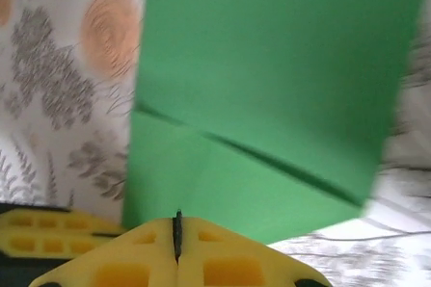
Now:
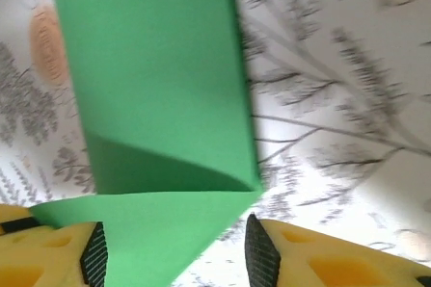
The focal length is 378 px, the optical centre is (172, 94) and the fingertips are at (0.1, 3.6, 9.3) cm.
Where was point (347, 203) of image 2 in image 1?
out of view
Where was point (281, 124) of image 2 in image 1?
[394, 213]
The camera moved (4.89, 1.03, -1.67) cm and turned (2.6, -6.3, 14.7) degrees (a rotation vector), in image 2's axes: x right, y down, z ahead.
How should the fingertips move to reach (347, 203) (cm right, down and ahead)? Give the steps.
Same point in image 1: out of view, so can't triangulate
Depth: about 10.5 cm
Right of the camera = (x - centre x) * depth / focal length = (347 - 172) * 10.5 / 378 = 4.9 cm
Down from the camera = (y - centre y) * depth / focal length = (203 - 94) * 10.5 / 378 = 3.0 cm
From the fingertips = (right, down, depth) - fingertips = (4.9, 3.0, 10.5) - (0.1, 3.6, 9.3) = (4.8, -0.6, 1.2) cm
Between the fingers? maybe
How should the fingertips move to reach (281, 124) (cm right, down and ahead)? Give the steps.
Same point in image 1: (394, 213)
Lens distortion: small
Without the rotation = (394, 213) rotated by (-2.6, 6.3, -14.7) degrees = (485, 170)
Shift in x = 485 - 281 = 204 px
Pixels from centre = 485 - 172 = 313 px
Depth = (focal length * move right - pixels from centre * move ahead) / shift = (378 * 4.89 - 313 * (-1.67)) / 204 = (1848.42 - (-522.71)) / 204 = 2371.13 / 204 = 11.6 cm
Right of the camera = (x - centre x) * depth / focal length = (281 - 172) * 11.6 / 378 = 3.3 cm
Down from the camera = (y - centre y) * depth / focal length = (124 - 94) * 11.6 / 378 = 0.9 cm
From the fingertips = (right, down, depth) - fingertips = (3.3, 0.9, 11.6) - (0.1, 3.6, 9.3) = (3.2, -2.7, 2.3) cm
Between the fingers? no
